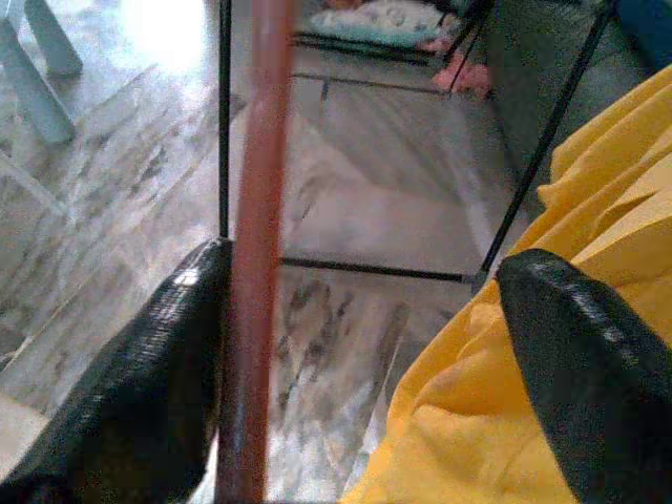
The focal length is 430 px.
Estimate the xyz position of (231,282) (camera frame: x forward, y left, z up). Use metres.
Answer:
(0.076, 0.019, -0.006)

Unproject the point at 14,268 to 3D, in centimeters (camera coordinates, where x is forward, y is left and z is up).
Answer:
(79.8, 61.0, -3.6)

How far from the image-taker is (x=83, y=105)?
100.7 centimetres

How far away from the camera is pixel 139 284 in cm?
81.9

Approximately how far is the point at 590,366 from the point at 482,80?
4.364 feet

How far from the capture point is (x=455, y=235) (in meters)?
0.993

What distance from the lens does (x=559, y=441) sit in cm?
7.6

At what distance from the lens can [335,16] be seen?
120.9 centimetres

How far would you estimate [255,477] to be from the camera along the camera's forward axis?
0.224 ft

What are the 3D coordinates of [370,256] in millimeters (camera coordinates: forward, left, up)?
(925, -71, -17)

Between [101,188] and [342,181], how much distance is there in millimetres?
532

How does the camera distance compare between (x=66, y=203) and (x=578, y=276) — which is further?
(x=66, y=203)

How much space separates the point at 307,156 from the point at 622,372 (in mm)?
1012

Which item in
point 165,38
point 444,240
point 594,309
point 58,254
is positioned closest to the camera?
point 594,309

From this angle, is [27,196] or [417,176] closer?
[27,196]

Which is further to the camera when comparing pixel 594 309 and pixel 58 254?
pixel 58 254

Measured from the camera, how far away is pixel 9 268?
0.797 m

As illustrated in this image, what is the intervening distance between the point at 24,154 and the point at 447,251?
0.955 meters

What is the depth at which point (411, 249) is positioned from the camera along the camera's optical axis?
0.953 m

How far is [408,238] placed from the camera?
96.6 centimetres

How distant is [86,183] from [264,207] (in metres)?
0.996

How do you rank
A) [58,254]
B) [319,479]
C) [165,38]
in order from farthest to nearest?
[165,38], [58,254], [319,479]

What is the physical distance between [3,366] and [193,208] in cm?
43.3
